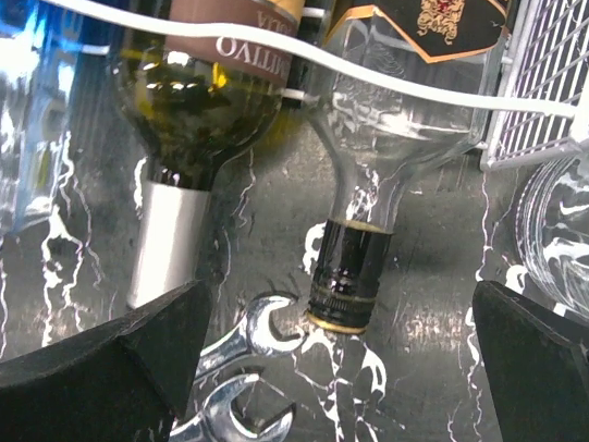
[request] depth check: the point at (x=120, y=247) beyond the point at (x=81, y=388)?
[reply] yes
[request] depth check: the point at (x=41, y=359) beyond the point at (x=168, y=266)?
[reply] no
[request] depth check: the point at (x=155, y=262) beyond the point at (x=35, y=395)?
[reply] yes
